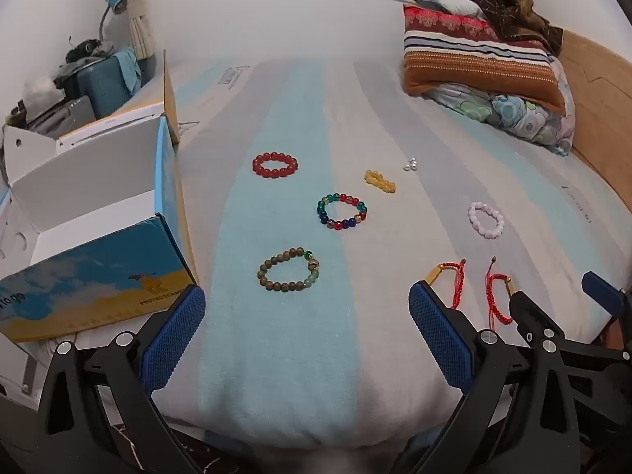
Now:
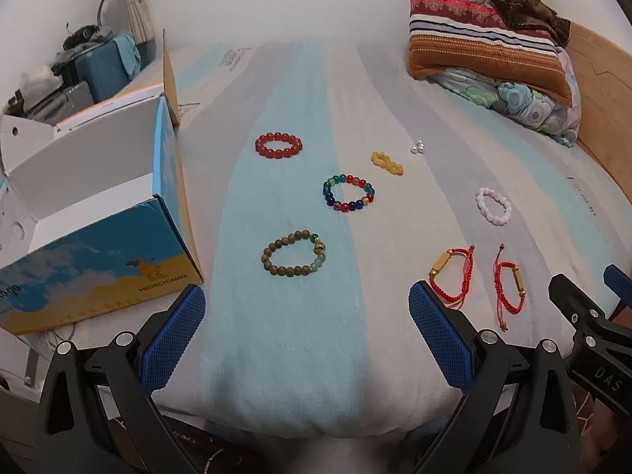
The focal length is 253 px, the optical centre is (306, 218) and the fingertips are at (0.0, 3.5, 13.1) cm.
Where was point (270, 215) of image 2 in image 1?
[266, 233]
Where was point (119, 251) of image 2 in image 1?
[122, 265]
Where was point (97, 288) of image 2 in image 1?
[100, 299]
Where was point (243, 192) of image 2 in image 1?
[240, 211]
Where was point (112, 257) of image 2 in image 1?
[116, 270]
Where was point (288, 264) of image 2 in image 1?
[283, 280]
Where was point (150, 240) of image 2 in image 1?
[153, 255]
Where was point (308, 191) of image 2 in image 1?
[302, 210]
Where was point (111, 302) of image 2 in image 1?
[113, 314]
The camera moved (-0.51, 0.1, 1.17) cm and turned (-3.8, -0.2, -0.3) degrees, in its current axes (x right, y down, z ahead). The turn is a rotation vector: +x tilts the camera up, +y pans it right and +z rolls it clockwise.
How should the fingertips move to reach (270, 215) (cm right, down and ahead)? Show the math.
Match in image 1: (266, 233)
Lens distortion: small
With the camera's turn undone = (266, 233) rotated by (3.8, 0.2, 0.3) degrees = (267, 216)
Parallax in x = 267 - 270 = -3 px, too small to triangulate
Estimated depth ≈ 29.5 cm
Right of the camera = (x - centre x) * depth / focal length = (270 - 306) * 29.5 / 253 = -4.2 cm
Down from the camera = (y - centre y) * depth / focal length = (215 - 218) * 29.5 / 253 = -0.3 cm
From the fingertips = (right, down, depth) - fingertips = (-4.2, -0.3, 29.5) - (0.0, 3.5, 13.1) = (-4.2, -3.8, 16.4) cm
Between the fingers? no
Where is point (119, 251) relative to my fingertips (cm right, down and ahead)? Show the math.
Match in image 1: (122, 265)
Lens distortion: too large to triangulate
Estimated depth ≈ 15.7 cm
Right of the camera ≈ -14.6 cm
Down from the camera ≈ 2.6 cm
From the fingertips = (right, down, depth) - fingertips = (-14.6, 2.6, 15.7) - (0.0, 3.5, 13.1) = (-14.6, -0.9, 2.6) cm
Between the fingers? no
